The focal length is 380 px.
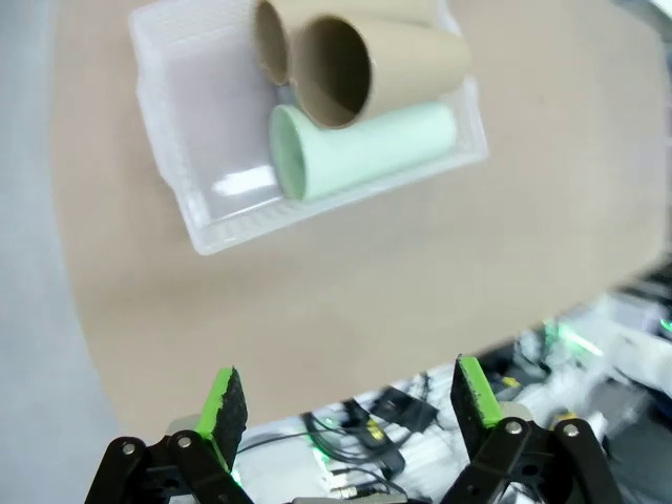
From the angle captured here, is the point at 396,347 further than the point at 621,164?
No

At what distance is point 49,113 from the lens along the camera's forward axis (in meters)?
0.28

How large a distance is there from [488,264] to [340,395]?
0.31m

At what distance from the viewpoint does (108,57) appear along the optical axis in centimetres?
29.2

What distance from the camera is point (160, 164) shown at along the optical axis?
332mm

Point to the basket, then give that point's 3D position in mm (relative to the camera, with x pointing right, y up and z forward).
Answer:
[194, 117], at (-131, 141, 342)

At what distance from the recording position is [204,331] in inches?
14.87

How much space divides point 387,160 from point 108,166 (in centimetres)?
26.0

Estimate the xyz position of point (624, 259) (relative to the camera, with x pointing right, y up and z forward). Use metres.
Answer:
(0.734, 0.001, 0.743)

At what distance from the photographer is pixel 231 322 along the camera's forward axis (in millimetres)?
390

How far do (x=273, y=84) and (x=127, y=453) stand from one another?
1.208ft

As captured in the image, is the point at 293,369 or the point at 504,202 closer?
the point at 293,369

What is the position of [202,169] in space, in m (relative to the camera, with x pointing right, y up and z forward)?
(-0.123, 0.089, 0.352)

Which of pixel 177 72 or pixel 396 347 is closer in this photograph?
pixel 177 72

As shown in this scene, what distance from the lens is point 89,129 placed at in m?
0.30

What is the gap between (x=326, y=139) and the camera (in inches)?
11.25

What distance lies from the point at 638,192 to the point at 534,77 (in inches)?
17.36

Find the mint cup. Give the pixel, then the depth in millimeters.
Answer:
(362, 147), 304 millimeters

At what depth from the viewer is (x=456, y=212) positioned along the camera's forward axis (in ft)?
1.70
